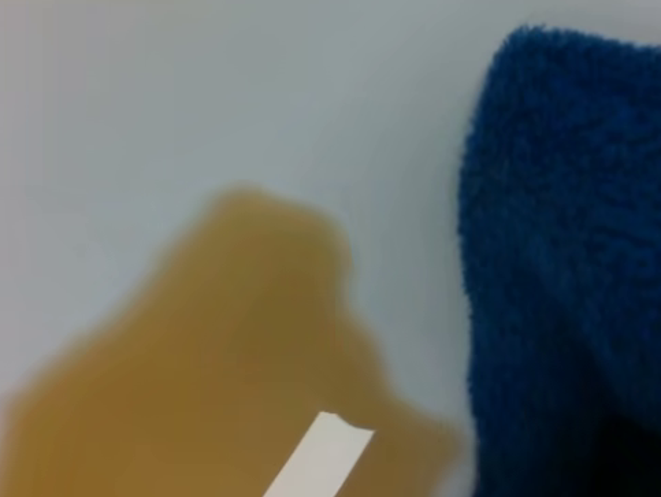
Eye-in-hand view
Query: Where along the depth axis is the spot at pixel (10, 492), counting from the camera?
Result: Roughly 12.2 cm from the viewpoint.
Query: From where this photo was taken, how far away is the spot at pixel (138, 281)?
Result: 12.4 cm, roughly.
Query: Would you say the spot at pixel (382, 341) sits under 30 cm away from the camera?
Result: yes
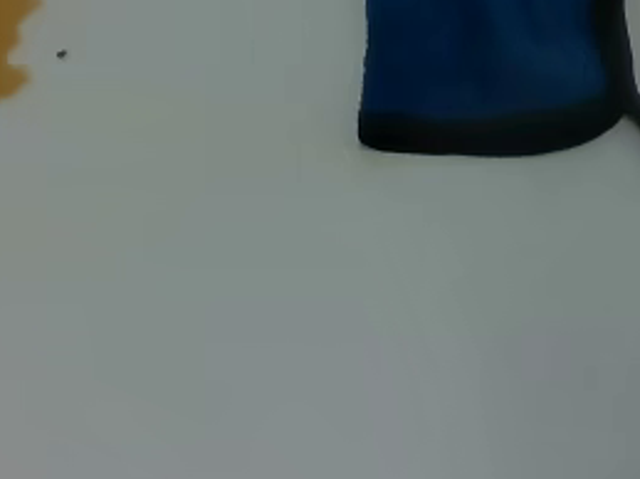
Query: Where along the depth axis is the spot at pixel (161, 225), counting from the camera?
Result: Roughly 54.8 cm from the viewpoint.
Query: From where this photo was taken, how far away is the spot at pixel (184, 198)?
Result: 55.3 cm, roughly.
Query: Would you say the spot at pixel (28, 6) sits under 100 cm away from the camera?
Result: yes
